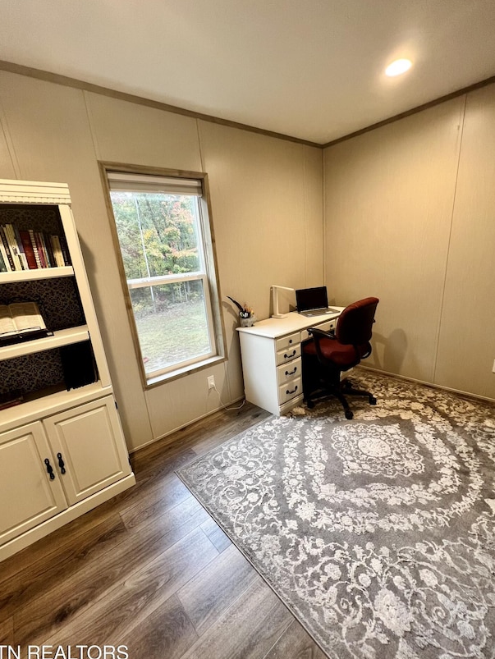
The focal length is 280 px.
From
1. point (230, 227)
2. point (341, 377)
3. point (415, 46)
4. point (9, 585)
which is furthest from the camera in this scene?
point (341, 377)

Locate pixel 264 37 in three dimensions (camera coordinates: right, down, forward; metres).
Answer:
(0.09, -1.50, 1.45)

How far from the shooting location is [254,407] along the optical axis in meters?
2.64

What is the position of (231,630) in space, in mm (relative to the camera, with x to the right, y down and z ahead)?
(-67, 1194, 1068)

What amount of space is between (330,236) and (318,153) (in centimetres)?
88

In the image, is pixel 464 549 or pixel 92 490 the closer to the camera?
pixel 464 549

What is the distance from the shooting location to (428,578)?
1.18 meters

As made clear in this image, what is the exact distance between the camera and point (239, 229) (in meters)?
2.51

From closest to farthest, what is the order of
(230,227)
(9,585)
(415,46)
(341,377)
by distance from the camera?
1. (9,585)
2. (415,46)
3. (230,227)
4. (341,377)

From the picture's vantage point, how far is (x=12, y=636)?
1.09 meters

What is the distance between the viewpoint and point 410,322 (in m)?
2.80

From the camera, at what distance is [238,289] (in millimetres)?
2578

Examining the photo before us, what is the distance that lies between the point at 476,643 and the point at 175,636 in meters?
1.12

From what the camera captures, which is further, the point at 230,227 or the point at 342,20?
the point at 230,227

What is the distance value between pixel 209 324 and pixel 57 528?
1.72 metres

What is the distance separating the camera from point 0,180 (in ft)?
4.11

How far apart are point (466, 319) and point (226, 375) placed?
2173mm

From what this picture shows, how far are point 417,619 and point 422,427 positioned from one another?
1.34m

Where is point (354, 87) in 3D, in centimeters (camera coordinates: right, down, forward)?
(75, -170, 200)

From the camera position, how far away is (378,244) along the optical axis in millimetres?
2880

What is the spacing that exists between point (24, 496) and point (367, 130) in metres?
3.87

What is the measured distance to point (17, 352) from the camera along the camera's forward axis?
1364 millimetres

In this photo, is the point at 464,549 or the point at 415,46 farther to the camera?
the point at 415,46
